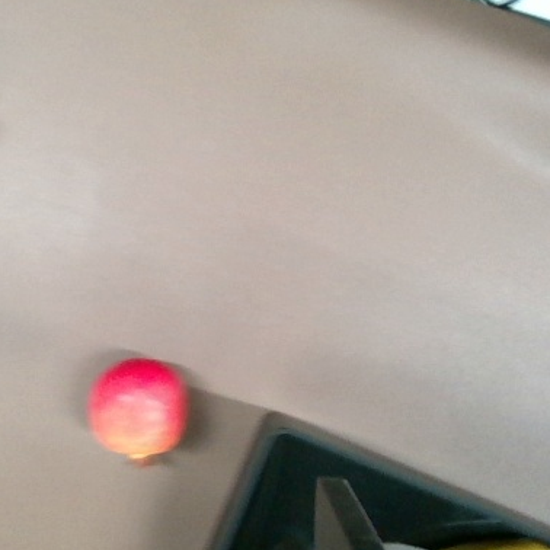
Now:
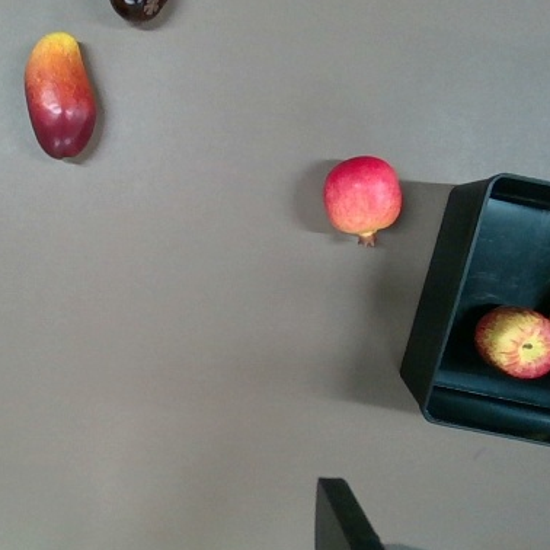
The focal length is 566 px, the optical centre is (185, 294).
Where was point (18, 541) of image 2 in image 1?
out of view
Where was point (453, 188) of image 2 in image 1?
[267, 412]
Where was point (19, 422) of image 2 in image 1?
out of view
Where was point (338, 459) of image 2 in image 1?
out of view
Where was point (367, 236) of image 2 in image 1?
[138, 458]
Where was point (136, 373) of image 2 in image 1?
out of view
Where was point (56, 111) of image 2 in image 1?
out of view
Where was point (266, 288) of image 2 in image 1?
[25, 487]
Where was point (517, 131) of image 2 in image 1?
[349, 361]
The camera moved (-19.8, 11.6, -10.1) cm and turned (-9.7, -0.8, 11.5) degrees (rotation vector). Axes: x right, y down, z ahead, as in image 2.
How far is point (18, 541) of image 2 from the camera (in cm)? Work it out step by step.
Match in image 1: out of view, so can't triangulate
Depth by eye ≈ 70.8 cm
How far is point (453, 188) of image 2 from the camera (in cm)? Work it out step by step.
Match in image 1: (267, 412)
Lens distortion: small
With the camera's turn undone = (267, 412) rotated by (9.7, 0.8, -11.5) degrees = (286, 296)
Disparity in x = 286 - 453 = -167 px
Pixels from centre = 286 - 185 = 101 px
Depth = (focal length × move right - pixels from centre × move ahead) / disparity = (566 × (-19.8) - 101 × (-10.1)) / (-167) = (-11206.8 - (-1020.1)) / (-167) = -10186.7 / (-167) = 61.0 cm
